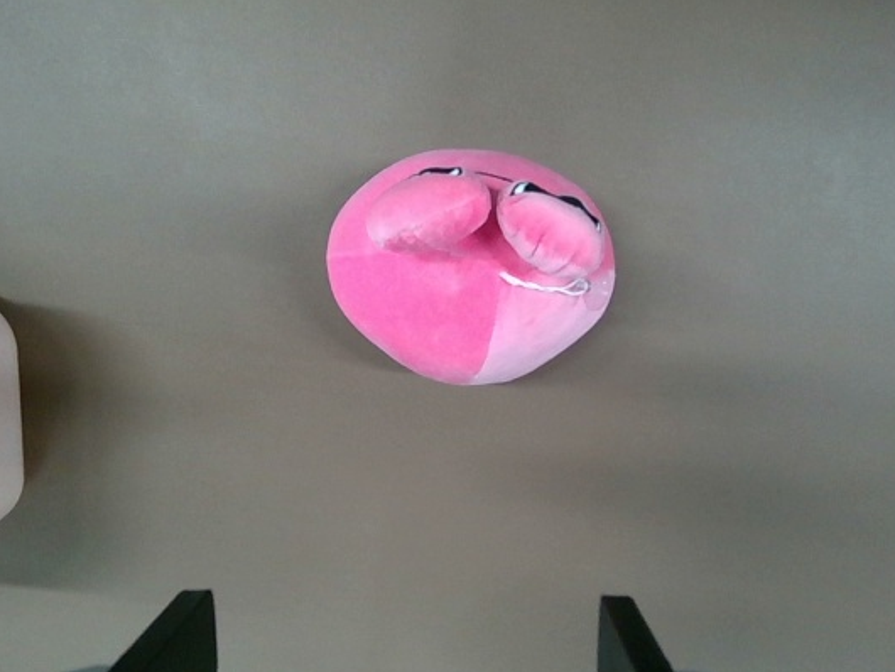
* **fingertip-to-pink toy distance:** 8.6 in
